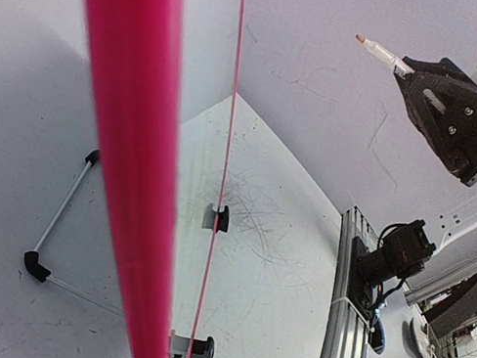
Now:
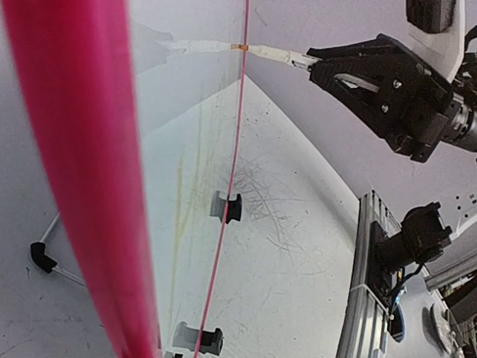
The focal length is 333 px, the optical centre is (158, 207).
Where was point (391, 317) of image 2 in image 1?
[372, 329]
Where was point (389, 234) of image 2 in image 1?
[370, 249]
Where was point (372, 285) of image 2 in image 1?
[354, 298]
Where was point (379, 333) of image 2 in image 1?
[360, 345]
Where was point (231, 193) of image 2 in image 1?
[220, 205]
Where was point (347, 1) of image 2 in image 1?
[337, 21]
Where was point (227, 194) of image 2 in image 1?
[217, 206]
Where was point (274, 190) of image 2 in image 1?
[259, 203]
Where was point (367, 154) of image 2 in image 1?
[350, 170]
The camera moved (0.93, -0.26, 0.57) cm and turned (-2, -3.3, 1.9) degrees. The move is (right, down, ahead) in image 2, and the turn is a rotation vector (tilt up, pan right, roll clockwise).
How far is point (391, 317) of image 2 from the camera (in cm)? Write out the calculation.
Match in image 1: (372, 329)
Lens distortion: too large to triangulate
Estimated depth: about 46.2 cm
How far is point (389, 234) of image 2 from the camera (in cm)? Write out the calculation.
Match in image 1: (370, 249)
Lens distortion: too large to triangulate
Estimated depth: about 61.7 cm
